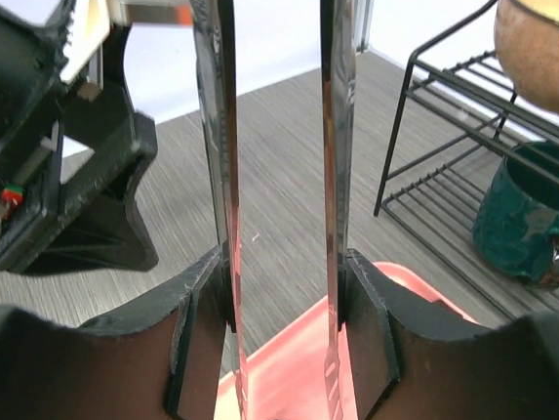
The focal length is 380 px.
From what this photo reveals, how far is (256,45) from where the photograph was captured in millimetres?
614

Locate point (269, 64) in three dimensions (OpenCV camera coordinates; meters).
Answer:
(-0.016, -0.246, 0.651)

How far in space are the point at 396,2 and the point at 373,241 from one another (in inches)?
17.53

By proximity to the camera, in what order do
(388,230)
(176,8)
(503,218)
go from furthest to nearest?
(388,230), (503,218), (176,8)

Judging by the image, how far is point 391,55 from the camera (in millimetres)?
654

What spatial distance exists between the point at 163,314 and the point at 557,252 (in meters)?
0.273

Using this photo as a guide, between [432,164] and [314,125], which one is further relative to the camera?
[314,125]

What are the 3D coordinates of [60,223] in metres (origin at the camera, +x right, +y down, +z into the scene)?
(-0.094, 0.006, 0.166)

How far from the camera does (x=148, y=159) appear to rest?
0.501 ft

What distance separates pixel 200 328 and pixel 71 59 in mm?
126

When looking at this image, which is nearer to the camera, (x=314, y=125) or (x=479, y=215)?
(x=479, y=215)

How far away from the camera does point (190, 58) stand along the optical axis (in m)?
0.570

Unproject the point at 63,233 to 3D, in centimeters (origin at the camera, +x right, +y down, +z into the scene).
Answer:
(-10.4, 1.2, 18.7)

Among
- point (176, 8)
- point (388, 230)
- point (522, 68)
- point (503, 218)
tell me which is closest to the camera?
point (176, 8)

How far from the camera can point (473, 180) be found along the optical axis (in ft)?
1.357

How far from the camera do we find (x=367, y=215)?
0.391m

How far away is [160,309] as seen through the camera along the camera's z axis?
0.280 feet

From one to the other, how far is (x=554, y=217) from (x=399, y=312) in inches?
9.47

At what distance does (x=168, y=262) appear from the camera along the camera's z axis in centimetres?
36.1

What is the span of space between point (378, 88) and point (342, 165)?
504 millimetres

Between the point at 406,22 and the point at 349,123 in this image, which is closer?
the point at 349,123

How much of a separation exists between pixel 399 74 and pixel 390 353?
23.15 inches

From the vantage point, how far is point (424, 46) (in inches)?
10.61
